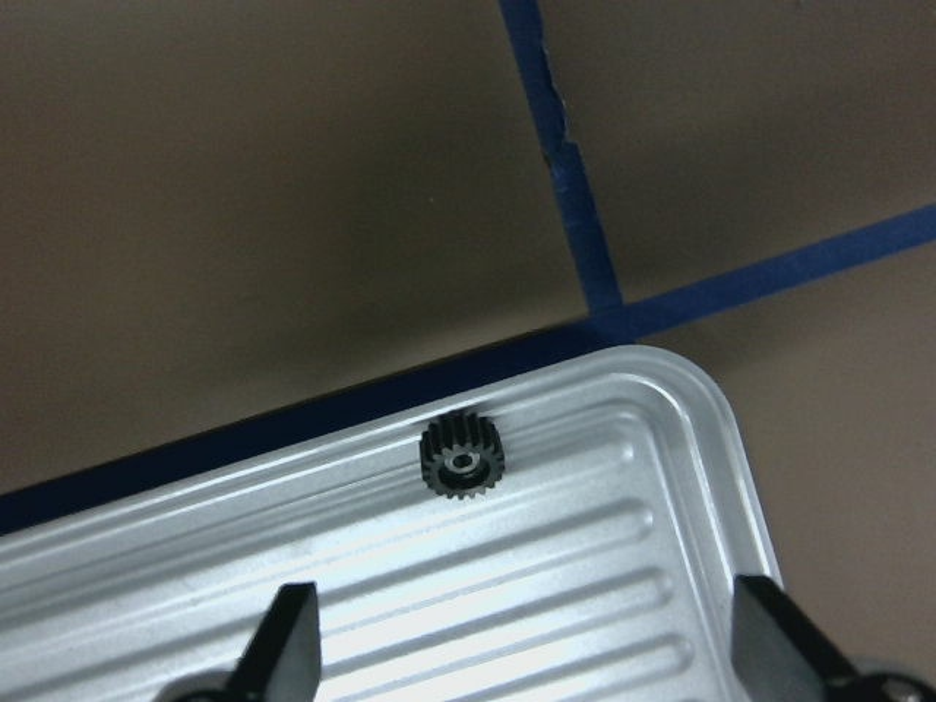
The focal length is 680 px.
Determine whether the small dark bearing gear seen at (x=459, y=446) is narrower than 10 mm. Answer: No.
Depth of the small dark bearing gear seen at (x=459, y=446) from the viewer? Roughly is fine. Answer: 7 in.
